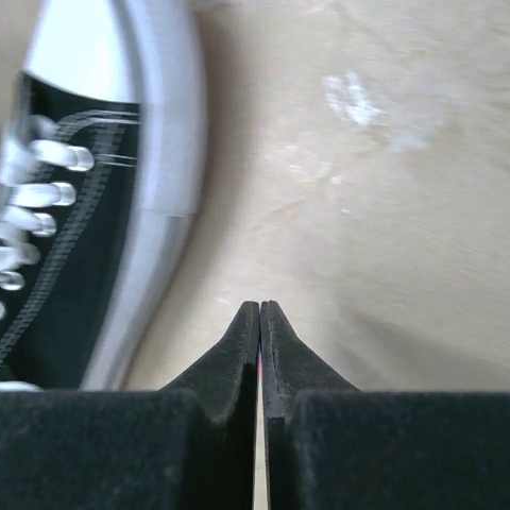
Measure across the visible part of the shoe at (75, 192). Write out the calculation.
Actual size: about 7.9 cm
Opposite edges: (0, 158), (184, 242)
Size in the image = sqrt((184 - 0)^2 + (242 - 158)^2) = 202 px
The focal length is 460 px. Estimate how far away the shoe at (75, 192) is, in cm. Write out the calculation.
Distance = focal length * actual size / size in the image = 460 * 7.9 / 202 = 18.0 cm
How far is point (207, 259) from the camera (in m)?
0.197
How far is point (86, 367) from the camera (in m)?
0.187
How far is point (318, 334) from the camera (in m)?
0.175
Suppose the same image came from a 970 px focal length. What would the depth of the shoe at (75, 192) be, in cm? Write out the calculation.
Distance = focal length * actual size / size in the image = 970 * 7.9 / 202 = 37.9 cm
